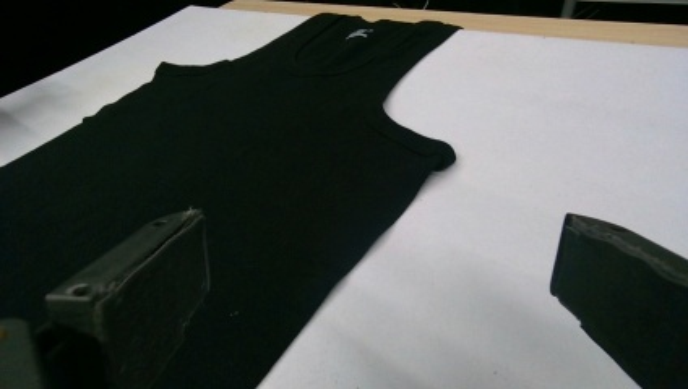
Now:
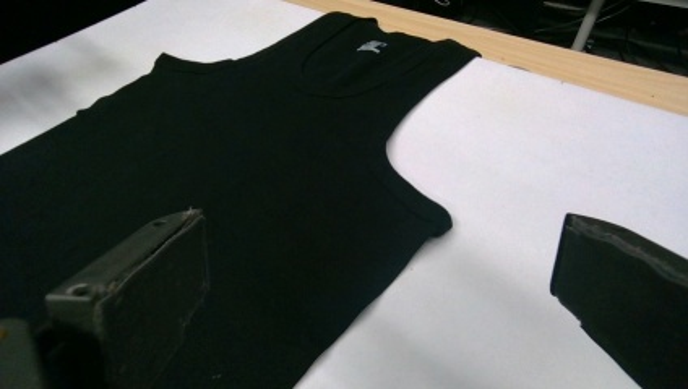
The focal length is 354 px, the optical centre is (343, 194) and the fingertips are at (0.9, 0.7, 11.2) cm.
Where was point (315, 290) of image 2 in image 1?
[327, 228]
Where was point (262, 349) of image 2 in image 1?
[278, 284]
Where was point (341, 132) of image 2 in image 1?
[338, 100]
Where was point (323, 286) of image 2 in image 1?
[335, 223]
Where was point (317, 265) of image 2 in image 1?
[326, 206]
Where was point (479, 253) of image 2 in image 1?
[484, 179]
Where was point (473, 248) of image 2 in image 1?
[477, 176]
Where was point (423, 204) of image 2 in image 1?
[425, 144]
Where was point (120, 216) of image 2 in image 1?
[128, 194]
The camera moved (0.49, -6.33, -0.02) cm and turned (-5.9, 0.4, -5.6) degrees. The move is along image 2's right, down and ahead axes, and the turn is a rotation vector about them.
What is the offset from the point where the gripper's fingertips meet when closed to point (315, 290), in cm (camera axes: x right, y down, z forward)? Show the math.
Match in image 1: (327, 228)
Lens distortion: small
Corrected for the turn = (327, 228) rotated by (5.9, -0.4, 5.6) degrees = (323, 190)
Disparity in y = 190 - 290 = -100 px
Pixels from centre = 190 - 194 = -4 px
Depth = (focal length * move down - pixels from centre * move ahead) / disparity = (354 * (-6.33) - (-4) * (-0.02)) / (-100) = (-2240.82 - 0.08) / (-100) = -2240.9 / (-100) = 22.4 cm
Right of the camera = (x - centre x) * depth / focal length = (315 - 343) * 22.4 / 354 = -1.8 cm
Down from the camera = (y - centre y) * depth / focal length = (290 - 194) * 22.4 / 354 = 6.1 cm
From the fingertips = (right, down, depth) - fingertips = (-1.8, 6.1, 22.4) - (0.9, 0.7, 11.2) = (-2.7, 5.4, 11.2) cm
Between the fingers? no
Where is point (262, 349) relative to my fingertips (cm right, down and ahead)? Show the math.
Match in image 1: (278, 284)
Lens distortion: small
Corrected for the turn = (278, 284) rotated by (5.9, -0.4, 5.6) degrees = (270, 239)
Disparity in y = 239 - 349 = -110 px
Pixels from centre = 239 - 194 = 45 px
Depth = (focal length * move down - pixels from centre * move ahead) / disparity = (354 * (-6.33) - 45 * (-0.02)) / (-110) = (-2240.82 - (-0.9)) / (-110) = -2239.92 / (-110) = 20.4 cm
Right of the camera = (x - centre x) * depth / focal length = (262 - 343) * 20.4 / 354 = -4.7 cm
Down from the camera = (y - centre y) * depth / focal length = (349 - 194) * 20.4 / 354 = 8.9 cm
From the fingertips = (right, down, depth) - fingertips = (-4.7, 8.9, 20.4) - (0.9, 0.7, 11.2) = (-5.6, 8.2, 9.2) cm
Between the fingers? no
